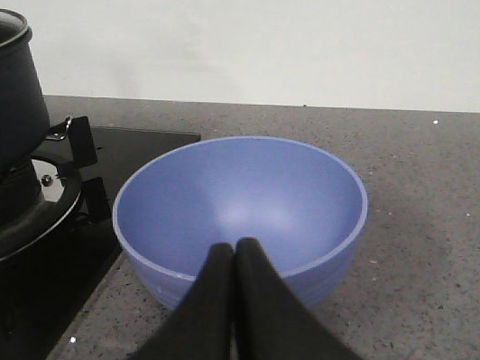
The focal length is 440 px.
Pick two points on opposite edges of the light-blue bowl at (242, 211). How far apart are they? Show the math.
Real size ≈ 13.6 cm
Edges: (113, 225), (366, 219)
Size in pixels = √((366 - 113)² + (225 - 219)²) = 253 px
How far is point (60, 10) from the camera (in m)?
0.577
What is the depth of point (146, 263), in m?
0.215
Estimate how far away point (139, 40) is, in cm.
56.8
